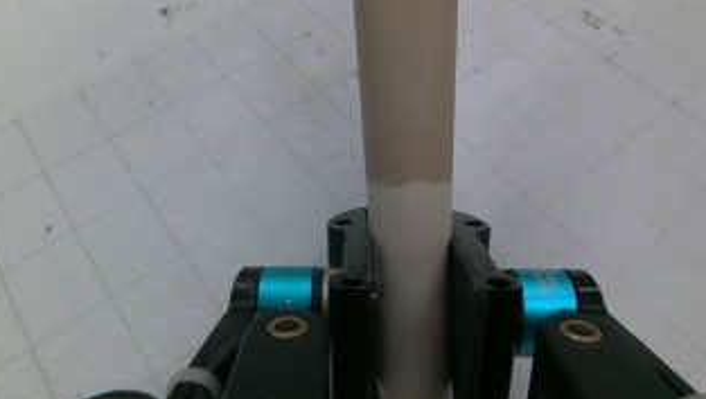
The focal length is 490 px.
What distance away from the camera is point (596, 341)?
6.4 centimetres

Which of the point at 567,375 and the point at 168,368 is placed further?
the point at 168,368

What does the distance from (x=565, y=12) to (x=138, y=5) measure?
0.15 m

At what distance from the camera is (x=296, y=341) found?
0.07 meters

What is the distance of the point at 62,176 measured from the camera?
0.14 meters

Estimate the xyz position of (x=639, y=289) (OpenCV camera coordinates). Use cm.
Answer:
(6.8, 2.1, 11.4)

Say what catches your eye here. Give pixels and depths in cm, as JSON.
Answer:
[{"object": "stick", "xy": [409, 91], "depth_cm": 7.5}]

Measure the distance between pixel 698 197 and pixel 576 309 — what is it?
3.15 inches

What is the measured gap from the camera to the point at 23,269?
123 mm

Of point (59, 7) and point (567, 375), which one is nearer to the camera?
point (567, 375)

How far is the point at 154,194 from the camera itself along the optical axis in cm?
13.4

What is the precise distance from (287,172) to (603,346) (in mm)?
94

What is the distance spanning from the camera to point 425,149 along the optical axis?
7.6cm

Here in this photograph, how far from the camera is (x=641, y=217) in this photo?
12.5cm

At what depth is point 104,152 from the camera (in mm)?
143

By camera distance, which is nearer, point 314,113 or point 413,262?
point 413,262

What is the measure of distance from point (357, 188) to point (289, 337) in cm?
7.1

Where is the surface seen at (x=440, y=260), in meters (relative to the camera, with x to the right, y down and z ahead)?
(0.015, 0.010, 0.081)
